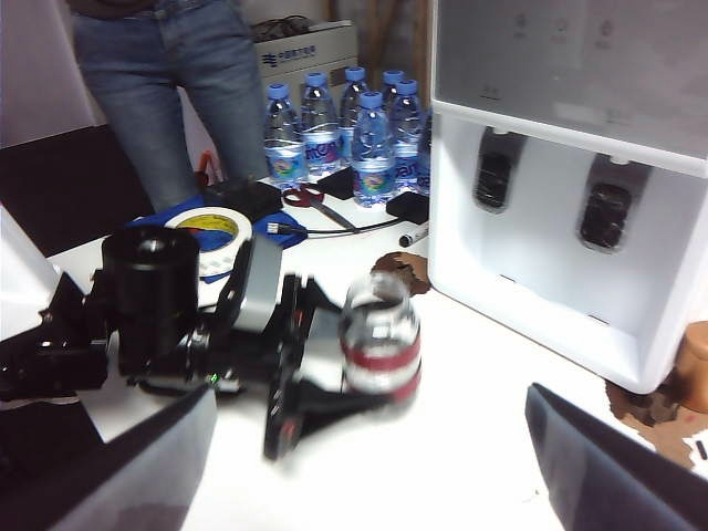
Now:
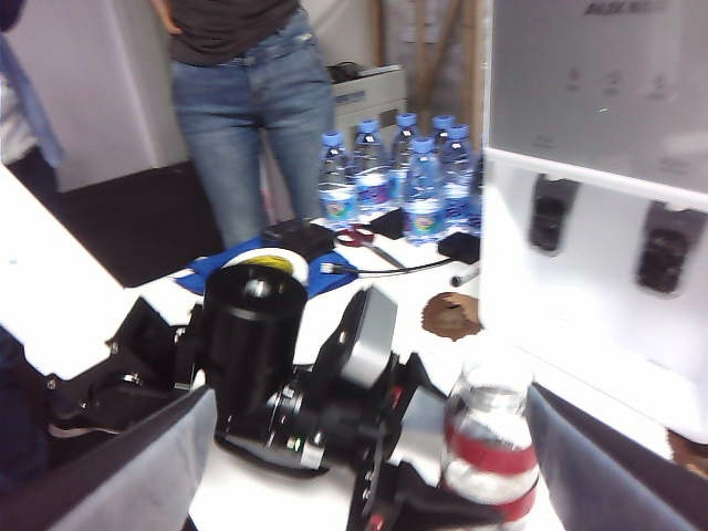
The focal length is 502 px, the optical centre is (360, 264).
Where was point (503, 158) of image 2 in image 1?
[450, 111]
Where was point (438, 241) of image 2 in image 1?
[388, 201]
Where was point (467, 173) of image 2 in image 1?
[417, 131]
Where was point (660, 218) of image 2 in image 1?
[606, 172]
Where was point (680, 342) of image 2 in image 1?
[620, 296]
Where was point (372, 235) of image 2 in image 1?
[320, 194]
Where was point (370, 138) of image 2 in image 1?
[317, 93]
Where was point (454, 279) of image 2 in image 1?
[403, 239]
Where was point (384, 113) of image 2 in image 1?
[335, 71]
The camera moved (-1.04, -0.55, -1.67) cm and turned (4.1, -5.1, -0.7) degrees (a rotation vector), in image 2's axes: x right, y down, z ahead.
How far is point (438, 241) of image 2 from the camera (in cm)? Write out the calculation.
In image 1: (388, 201)
Lens distortion: small
Corrected for the turn = (388, 201) rotated by (-4.1, 5.1, 0.7) degrees = (433, 237)
Parallax in x = 433 - 438 = -5 px, too small to triangulate
Estimated depth ≈ 78.7 cm
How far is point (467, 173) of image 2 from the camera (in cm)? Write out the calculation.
In image 1: (417, 131)
Lens distortion: small
Corrected for the turn = (417, 131) rotated by (-4.1, 5.1, 0.7) degrees = (463, 168)
Parallax in y = 168 - 173 = -5 px, too small to triangulate
Estimated depth ≈ 80.9 cm
